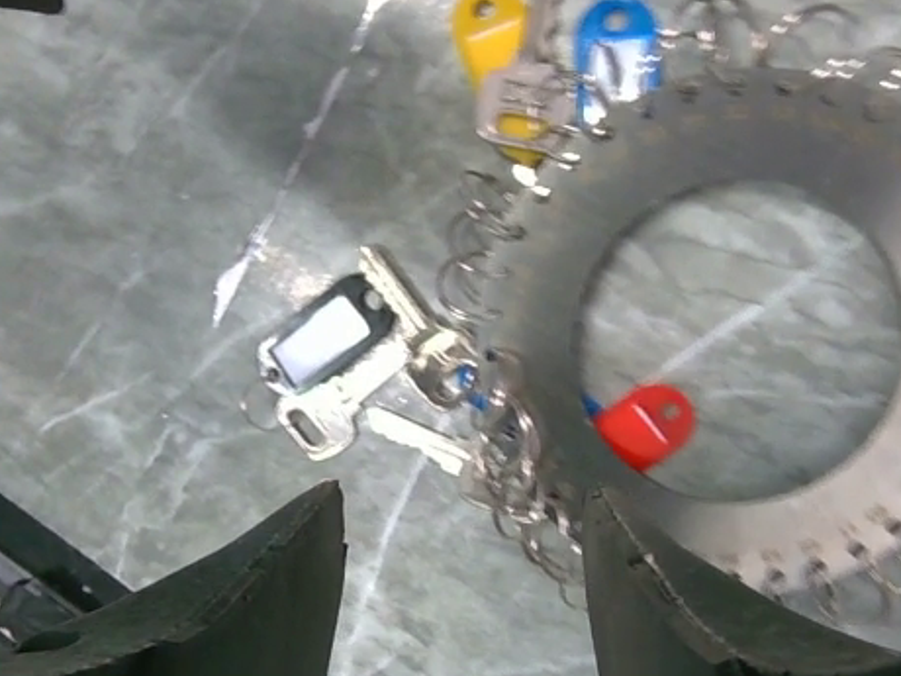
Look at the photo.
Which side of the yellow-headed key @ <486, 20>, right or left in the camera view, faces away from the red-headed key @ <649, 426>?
left
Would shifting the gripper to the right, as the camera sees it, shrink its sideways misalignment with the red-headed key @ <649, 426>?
yes
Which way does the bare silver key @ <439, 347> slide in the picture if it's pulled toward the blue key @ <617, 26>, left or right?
right
